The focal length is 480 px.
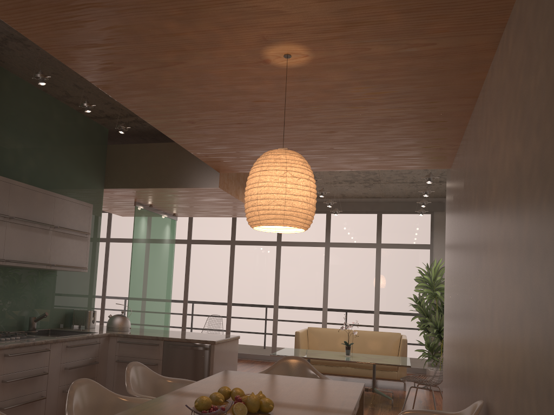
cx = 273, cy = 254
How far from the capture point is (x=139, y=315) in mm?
7052

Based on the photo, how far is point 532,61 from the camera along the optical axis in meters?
1.88

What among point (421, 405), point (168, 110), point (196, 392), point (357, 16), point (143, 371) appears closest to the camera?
point (357, 16)

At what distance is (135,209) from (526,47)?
18.9 ft

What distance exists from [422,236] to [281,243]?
9.26 ft

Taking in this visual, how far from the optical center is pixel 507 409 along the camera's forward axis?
2155mm

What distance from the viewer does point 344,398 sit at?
277 cm

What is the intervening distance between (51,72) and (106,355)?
2.86 metres

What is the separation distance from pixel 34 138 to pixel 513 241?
4.63 metres

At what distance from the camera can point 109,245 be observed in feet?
36.2

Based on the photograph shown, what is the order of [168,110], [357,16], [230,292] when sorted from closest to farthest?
[357,16]
[168,110]
[230,292]

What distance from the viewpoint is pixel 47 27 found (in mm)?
2624

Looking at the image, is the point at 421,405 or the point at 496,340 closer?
the point at 496,340

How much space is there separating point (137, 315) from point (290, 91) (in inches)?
186

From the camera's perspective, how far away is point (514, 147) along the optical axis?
2.14m

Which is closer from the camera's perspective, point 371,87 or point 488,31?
point 488,31

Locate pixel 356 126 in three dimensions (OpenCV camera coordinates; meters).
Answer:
(0.68, -1.04, 3.90)

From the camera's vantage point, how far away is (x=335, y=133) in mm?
4092

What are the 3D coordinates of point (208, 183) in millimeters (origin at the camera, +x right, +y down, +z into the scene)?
(-782, -836, 5706)

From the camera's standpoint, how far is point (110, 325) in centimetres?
527

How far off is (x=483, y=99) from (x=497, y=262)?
1.19 m

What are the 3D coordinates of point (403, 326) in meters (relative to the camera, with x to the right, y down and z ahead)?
(2.50, 1.41, 9.20)
